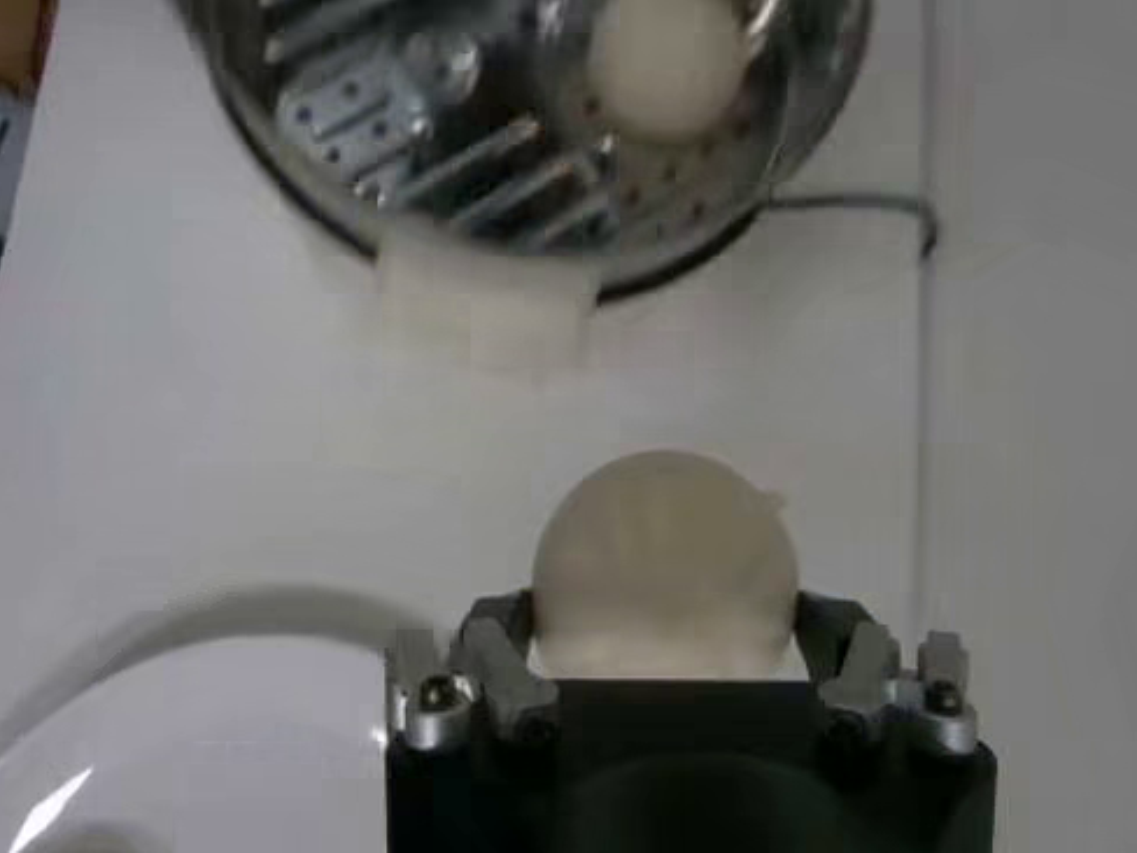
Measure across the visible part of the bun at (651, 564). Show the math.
True size ≈ 8.0 cm
Edges: (534, 564), (797, 564)
Size in pixels = 797 - 534 = 263 px
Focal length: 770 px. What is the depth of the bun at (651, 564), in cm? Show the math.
Depth = focal length * true size / size in pixels = 770 * 8.0 / 263 = 23.4 cm
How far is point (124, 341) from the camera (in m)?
0.45
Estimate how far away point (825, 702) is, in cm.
15.1
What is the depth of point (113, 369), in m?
0.44
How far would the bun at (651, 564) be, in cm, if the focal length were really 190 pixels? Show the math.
Depth = focal length * true size / size in pixels = 190 * 8.0 / 263 = 5.8 cm
